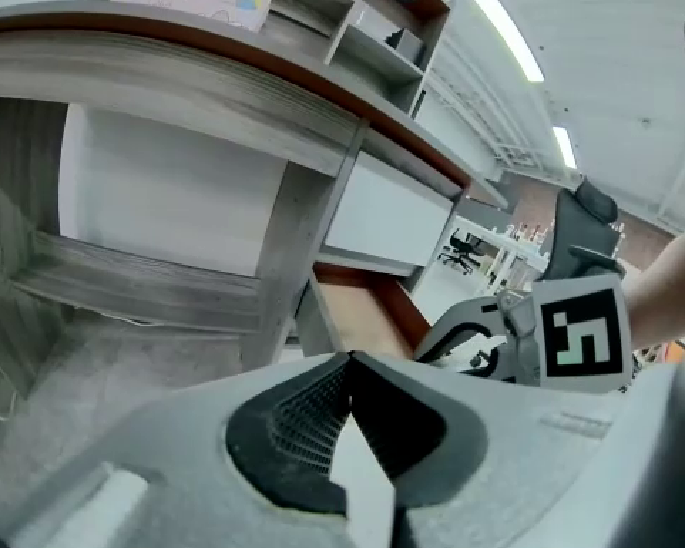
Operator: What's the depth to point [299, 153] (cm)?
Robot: About 19.8 cm
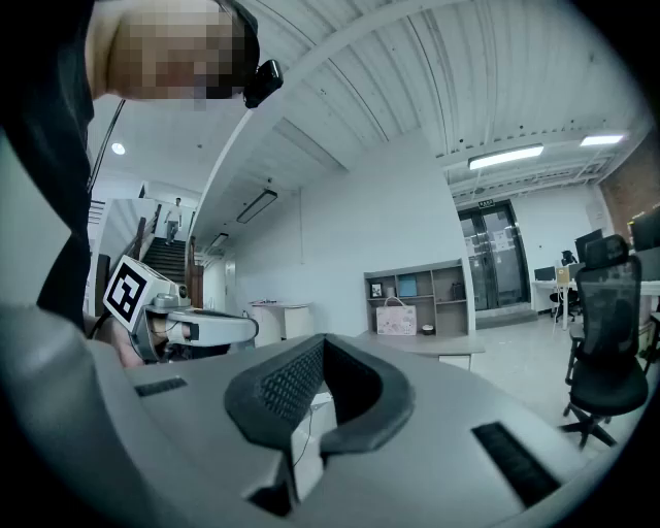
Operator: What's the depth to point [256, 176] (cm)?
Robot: About 209.9 cm
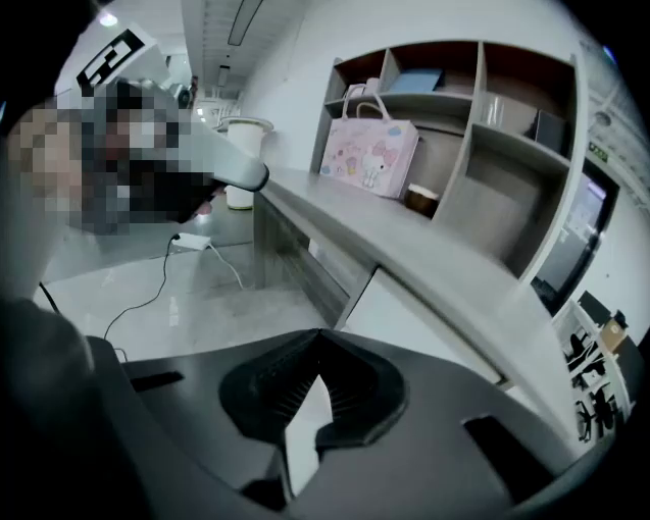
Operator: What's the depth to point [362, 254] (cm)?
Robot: About 20.8 cm
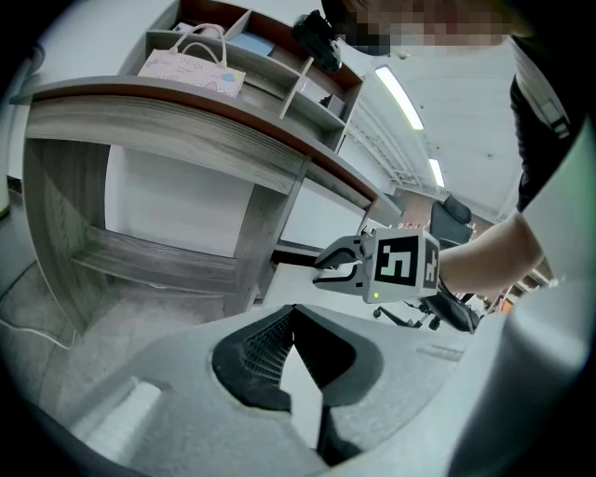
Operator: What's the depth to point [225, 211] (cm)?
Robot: About 51.5 cm
